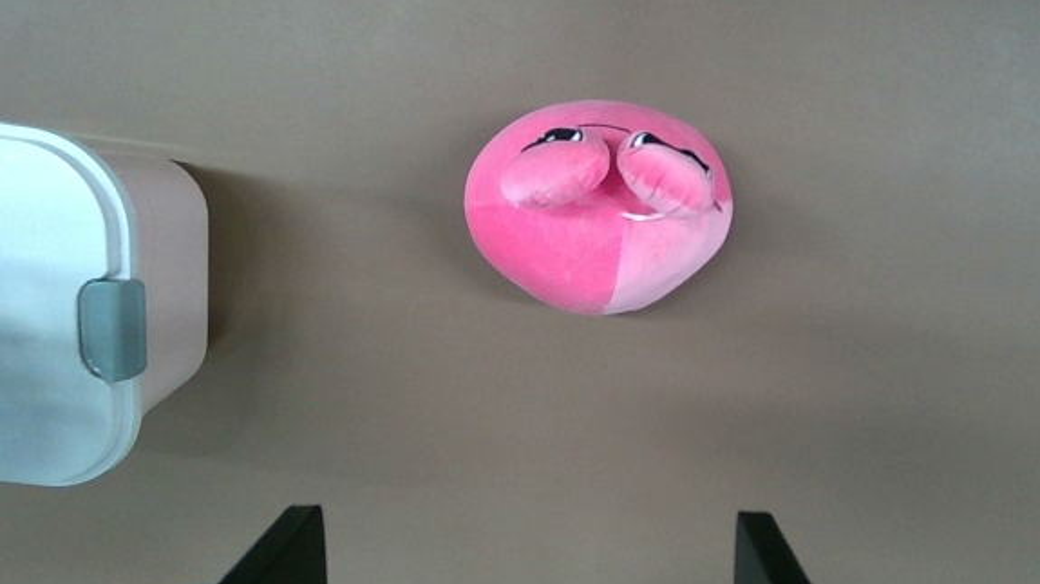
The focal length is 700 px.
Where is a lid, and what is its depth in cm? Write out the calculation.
Position in the image: (69, 293)
Edge pixels: (72, 141), (72, 483)
Size in the image = 483 - 141 = 342 px
Real size ~ 22.3 cm
Distance = focal length * real size / size in the image = 700 * 22.3 / 342 = 45.6 cm
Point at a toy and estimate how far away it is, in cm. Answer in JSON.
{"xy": [597, 199], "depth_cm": 41.4}
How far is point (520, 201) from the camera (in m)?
0.381
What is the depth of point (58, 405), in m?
0.445
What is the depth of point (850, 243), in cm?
56.0
